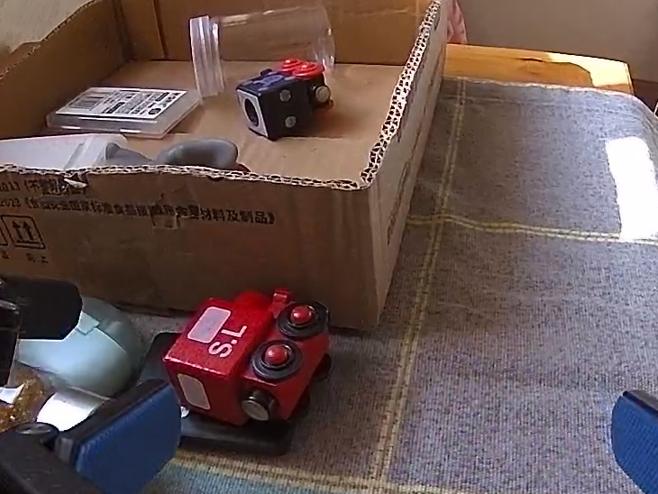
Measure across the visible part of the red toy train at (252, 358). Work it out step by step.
Actual span ≈ 6.0 cm
Opposite edges: (165, 365), (328, 352)
Span in pixels = √((328 − 165)² + (365 − 352)²) = 164 px
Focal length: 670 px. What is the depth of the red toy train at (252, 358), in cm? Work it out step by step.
Depth = focal length × actual span ÷ span in pixels = 670 × 6.0 ÷ 164 = 24.5 cm
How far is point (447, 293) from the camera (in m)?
0.303
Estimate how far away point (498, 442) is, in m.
0.243
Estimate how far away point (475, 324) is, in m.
0.289
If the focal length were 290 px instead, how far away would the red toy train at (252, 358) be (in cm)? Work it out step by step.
Depth = focal length × actual span ÷ span in pixels = 290 × 6.0 ÷ 164 = 10.6 cm
